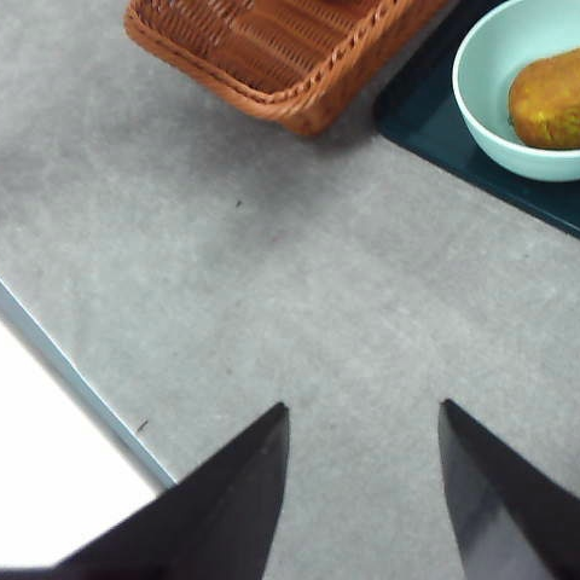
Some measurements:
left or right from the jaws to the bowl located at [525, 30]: Right
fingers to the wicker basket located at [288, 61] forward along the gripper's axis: 35.0 cm
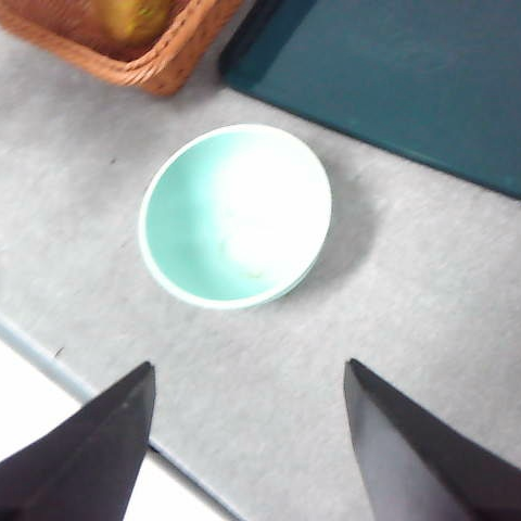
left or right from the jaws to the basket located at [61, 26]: Left
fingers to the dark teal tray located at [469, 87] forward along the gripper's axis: 25.5 cm
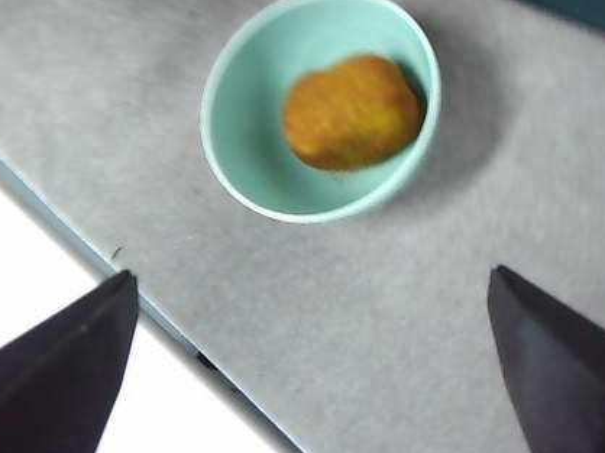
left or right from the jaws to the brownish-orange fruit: Right
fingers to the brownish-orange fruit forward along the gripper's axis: 18.5 cm
